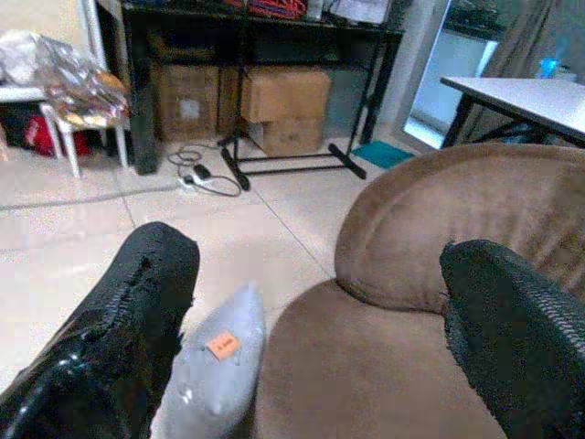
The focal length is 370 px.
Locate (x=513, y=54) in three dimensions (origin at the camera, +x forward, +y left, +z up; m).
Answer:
(1.644, -0.976, 0.731)

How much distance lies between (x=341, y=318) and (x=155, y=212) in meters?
1.012

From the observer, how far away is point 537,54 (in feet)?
5.192

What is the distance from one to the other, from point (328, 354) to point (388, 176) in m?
0.333

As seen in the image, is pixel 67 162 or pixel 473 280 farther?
pixel 67 162

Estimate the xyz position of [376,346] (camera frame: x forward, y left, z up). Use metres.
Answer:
(0.634, -0.141, -0.217)

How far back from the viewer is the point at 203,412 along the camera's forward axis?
0.556 meters

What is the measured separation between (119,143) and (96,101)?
0.215 metres

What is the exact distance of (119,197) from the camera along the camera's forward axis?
4.909 ft

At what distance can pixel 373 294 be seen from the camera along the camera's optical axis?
712 millimetres

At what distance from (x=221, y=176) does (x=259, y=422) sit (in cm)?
131.4

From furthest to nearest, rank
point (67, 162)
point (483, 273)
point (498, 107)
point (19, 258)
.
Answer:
point (67, 162) → point (19, 258) → point (498, 107) → point (483, 273)

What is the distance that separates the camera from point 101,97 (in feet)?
4.648

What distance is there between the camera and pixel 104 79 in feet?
4.735

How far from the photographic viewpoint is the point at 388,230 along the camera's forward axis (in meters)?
0.663

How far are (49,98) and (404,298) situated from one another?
146.7cm

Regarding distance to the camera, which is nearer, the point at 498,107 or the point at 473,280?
the point at 473,280

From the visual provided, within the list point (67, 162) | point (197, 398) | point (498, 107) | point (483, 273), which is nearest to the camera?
point (483, 273)

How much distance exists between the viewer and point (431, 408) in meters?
0.552

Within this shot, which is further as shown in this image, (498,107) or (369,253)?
(498,107)

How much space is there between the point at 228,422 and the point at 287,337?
159 millimetres

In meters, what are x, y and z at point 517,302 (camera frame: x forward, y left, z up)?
(0.074, -0.044, -0.016)

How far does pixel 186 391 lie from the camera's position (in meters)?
0.594
